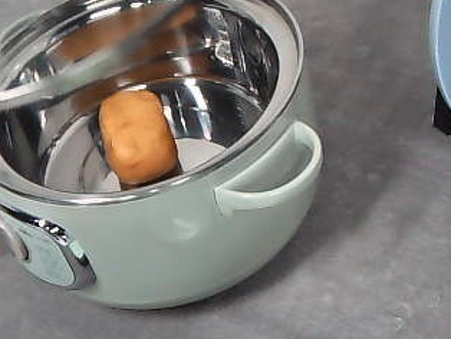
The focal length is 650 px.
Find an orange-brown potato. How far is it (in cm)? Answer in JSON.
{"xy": [140, 142], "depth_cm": 45.8}
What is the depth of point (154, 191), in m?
0.370
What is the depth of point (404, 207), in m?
0.489
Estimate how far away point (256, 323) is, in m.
0.453
